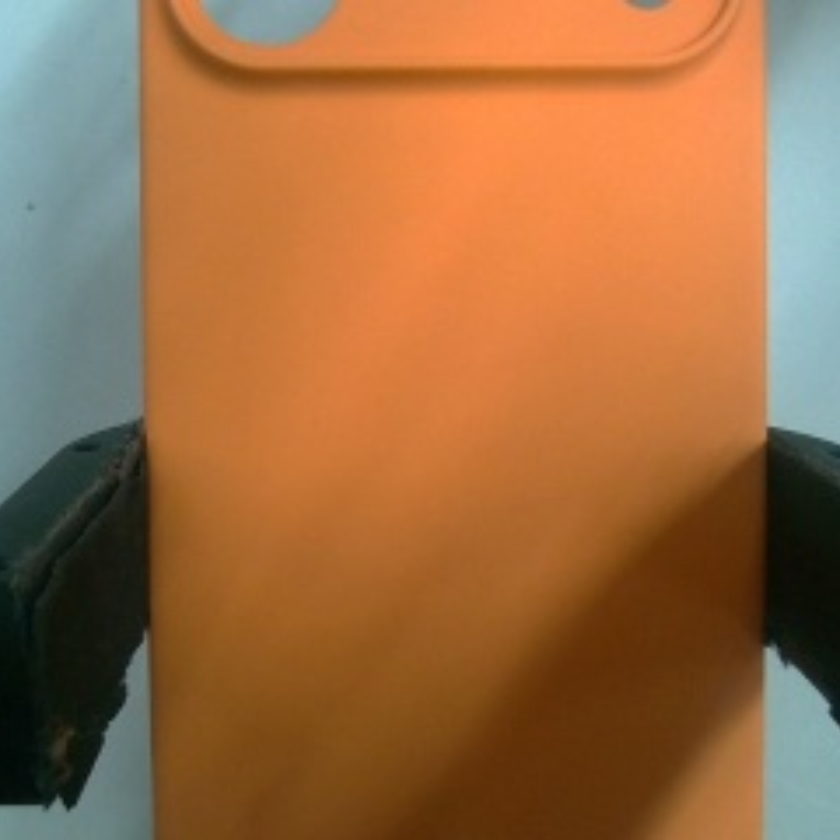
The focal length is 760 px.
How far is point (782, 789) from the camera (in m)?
0.153
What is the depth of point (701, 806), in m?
0.083
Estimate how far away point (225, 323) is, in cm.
7.9
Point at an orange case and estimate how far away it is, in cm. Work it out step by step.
Location: (453, 183)
Endpoints: (148, 420), (764, 420)
Apparent span = 764 - 148 = 616 px
Real span ≈ 6.5 cm
Depth = focal length * real span / apparent span = 760 * 6.5 / 616 = 8.0 cm
